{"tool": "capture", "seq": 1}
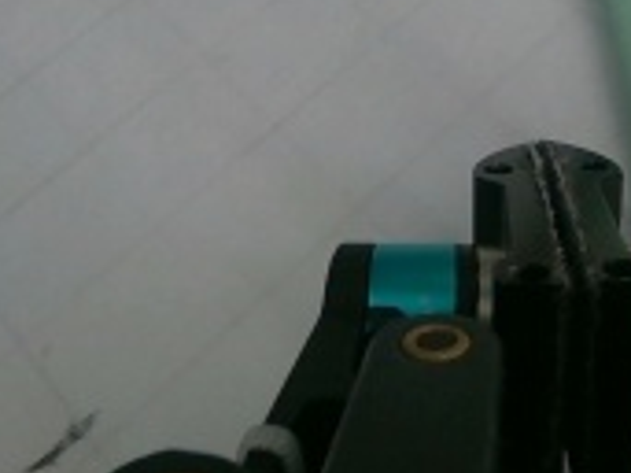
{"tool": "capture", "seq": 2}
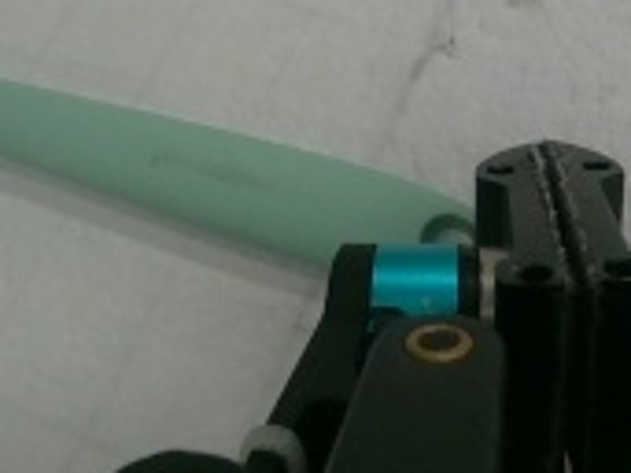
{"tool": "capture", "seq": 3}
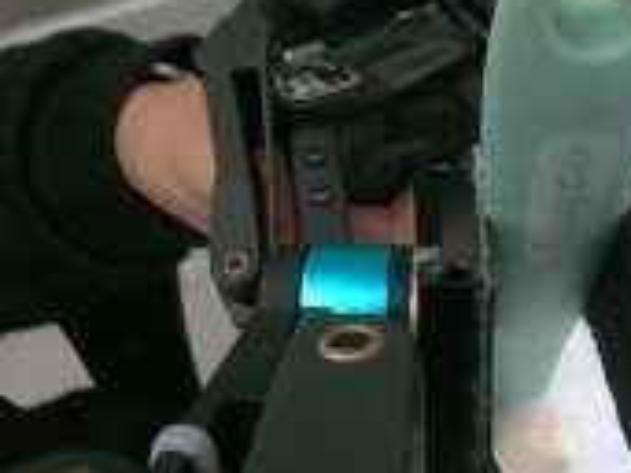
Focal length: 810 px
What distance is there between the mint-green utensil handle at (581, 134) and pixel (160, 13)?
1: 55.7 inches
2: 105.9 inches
2
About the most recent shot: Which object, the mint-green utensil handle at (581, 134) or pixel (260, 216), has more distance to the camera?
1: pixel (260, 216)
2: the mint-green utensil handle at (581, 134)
1
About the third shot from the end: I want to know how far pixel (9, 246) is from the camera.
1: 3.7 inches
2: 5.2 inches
2
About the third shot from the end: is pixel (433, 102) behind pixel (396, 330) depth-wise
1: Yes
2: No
1
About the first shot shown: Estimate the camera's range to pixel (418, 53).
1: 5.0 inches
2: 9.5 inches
1
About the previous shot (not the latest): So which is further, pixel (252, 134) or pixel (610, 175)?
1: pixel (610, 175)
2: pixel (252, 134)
2
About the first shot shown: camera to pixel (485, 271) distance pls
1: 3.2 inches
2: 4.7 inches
1
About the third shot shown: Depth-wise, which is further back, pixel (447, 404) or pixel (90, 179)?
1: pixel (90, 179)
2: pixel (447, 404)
1
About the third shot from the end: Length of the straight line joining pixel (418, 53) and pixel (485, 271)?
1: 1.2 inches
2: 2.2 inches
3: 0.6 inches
2
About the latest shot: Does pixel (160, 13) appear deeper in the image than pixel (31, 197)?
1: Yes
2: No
1
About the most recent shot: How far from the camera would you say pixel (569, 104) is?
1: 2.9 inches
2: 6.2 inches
1
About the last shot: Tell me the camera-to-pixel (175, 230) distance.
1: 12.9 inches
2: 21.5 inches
1
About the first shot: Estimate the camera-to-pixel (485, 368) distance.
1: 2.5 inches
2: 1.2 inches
1
